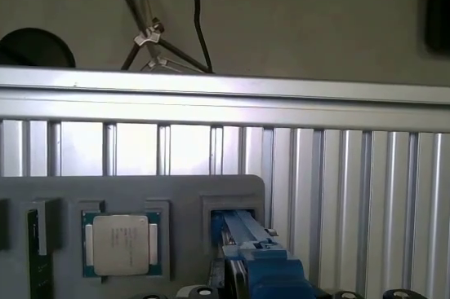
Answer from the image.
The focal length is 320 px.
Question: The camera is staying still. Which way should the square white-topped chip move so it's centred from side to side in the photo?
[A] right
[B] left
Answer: [A] right

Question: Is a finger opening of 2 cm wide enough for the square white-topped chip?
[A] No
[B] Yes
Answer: [A] No

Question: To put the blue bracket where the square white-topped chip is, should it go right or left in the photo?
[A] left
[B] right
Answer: [A] left

